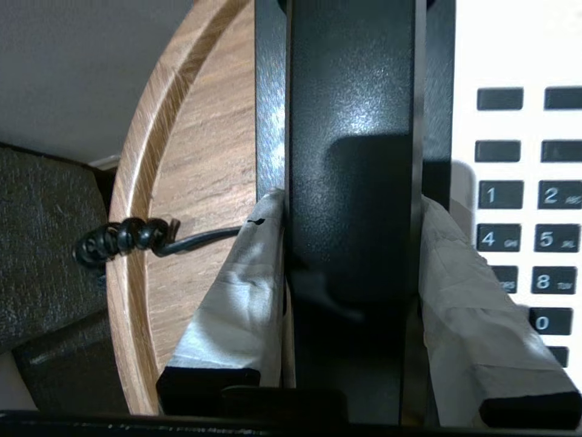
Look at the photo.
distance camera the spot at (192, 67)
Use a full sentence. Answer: The distance from the camera to the spot at (192, 67) comes out to 21.0 cm.
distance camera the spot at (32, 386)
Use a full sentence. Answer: The distance from the camera to the spot at (32, 386) comes out to 49.1 cm.
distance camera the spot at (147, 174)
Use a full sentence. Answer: The distance from the camera to the spot at (147, 174) comes out to 21.1 cm.
